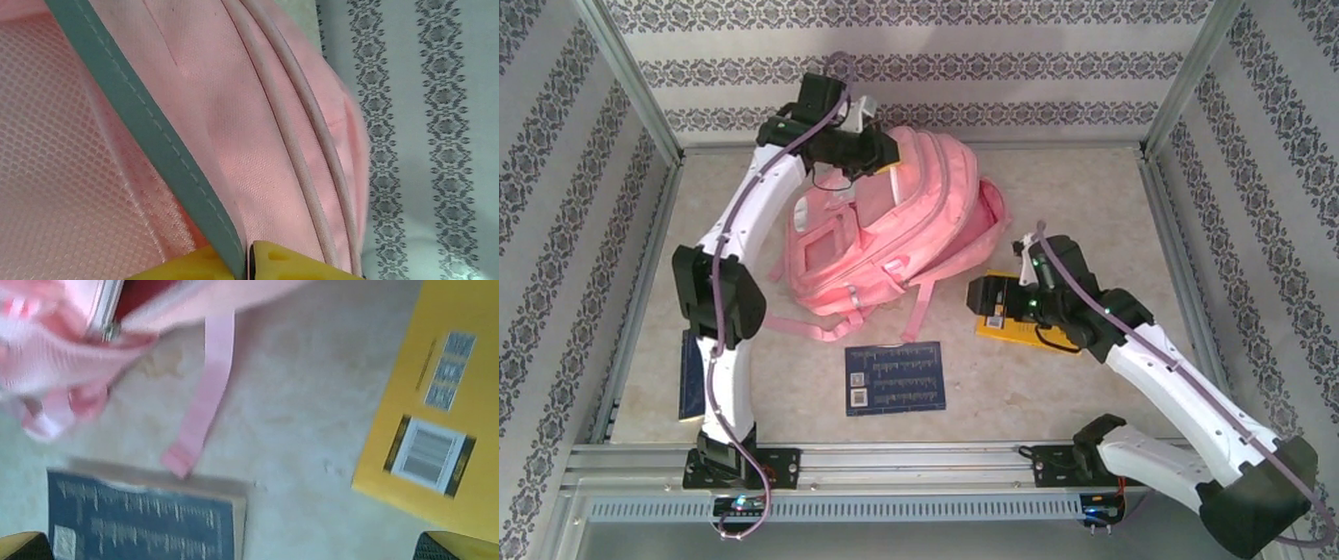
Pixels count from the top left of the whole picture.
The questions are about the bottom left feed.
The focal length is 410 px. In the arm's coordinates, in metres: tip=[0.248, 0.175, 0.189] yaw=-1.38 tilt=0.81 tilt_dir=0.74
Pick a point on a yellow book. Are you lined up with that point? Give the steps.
Yellow book: at (481, 414)
Spot straight below the gripper: (375, 510)
Error right in the picture ≈ 0.061 m
Error up in the picture ≈ 0.050 m
Picture right, in the arm's axes = (cos(yaw), sin(yaw)) = (cos(-1.38), sin(-1.38)) = (0.190, -0.982)
Picture up, in the arm's axes = (-sin(yaw), cos(yaw)) = (0.982, 0.190)
Move = error right × picture right + error up × picture up = 0.061 × (0.190, -0.982) + 0.050 × (0.982, 0.190) = (0.061, -0.050) m
Target = tip + move = (0.248, 0.175) + (0.061, -0.050) = (0.309, 0.125) m
Length of the move = √(0.061² + (-0.050)²) = 0.079 m
Lined up (within 0.02 m)? 0.079 ≥ 0.02, so no
